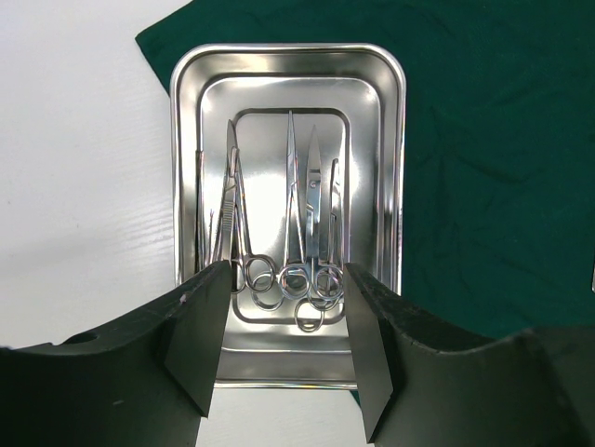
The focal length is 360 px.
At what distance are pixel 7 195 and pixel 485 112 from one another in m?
0.392

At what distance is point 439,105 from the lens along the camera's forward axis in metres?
0.285

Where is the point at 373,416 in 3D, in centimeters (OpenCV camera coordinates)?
(2.0, 5.0, 9.7)

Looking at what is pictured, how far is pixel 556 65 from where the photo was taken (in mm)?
282

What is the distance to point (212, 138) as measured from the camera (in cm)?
28.9

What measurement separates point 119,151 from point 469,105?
28.1 centimetres

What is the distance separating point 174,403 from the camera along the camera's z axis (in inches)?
3.42

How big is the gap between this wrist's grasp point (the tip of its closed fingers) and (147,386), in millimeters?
83

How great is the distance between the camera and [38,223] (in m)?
0.297

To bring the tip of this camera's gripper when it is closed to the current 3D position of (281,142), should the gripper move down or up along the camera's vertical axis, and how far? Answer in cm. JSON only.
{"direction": "up", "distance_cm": 8.5}

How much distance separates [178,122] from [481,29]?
240 millimetres

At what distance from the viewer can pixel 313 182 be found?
0.949ft

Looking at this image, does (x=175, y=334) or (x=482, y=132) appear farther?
(x=482, y=132)

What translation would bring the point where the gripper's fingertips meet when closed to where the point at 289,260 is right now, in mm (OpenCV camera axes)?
(-3, 9, 147)

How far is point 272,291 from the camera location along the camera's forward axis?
0.299 metres

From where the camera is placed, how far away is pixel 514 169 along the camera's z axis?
28.9cm

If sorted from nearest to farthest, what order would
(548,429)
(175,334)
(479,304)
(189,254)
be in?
(548,429) < (175,334) < (189,254) < (479,304)

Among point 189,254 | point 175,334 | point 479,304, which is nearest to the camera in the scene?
point 175,334

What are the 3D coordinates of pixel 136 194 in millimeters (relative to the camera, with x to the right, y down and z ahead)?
(-133, -28, 294)

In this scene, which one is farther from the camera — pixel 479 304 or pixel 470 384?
pixel 479 304

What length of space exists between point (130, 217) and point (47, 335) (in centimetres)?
12.5

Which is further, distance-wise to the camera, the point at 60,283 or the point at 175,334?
the point at 60,283

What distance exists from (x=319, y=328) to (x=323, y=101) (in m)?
0.182

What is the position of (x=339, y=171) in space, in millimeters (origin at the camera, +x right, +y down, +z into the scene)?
(32, -45, 291)

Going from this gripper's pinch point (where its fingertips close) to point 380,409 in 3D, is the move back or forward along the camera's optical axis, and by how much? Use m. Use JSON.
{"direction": "back", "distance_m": 0.060}

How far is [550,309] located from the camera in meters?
0.297

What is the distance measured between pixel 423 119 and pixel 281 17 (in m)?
0.137
